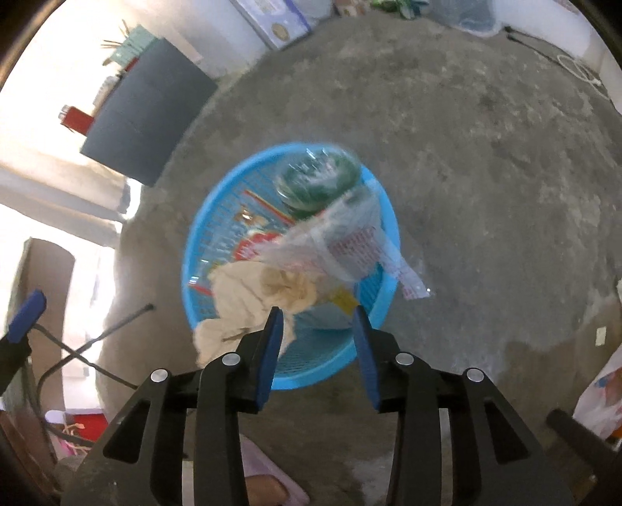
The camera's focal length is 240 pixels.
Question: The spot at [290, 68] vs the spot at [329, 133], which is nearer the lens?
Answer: the spot at [329, 133]

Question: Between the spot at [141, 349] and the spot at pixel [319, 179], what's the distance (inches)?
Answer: 35 inches

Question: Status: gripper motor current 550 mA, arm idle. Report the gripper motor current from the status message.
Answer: 550 mA

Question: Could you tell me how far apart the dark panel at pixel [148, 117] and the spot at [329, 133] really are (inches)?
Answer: 30 inches

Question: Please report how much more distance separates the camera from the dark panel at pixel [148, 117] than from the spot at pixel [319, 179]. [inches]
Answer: 18 inches

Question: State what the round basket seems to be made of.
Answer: It seems to be made of plastic.

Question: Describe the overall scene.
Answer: A round blue basket holding plastic packages and a cream cloth sits on a bare grey floor. The dark jaws of a gripper reach in from the bottom, and part of a person's foot shows below. Bright light comes in from the left, where a dark grey boxy object stands near pale curtains.

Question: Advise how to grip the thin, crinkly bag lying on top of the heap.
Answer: Pinch a loose fold gently.

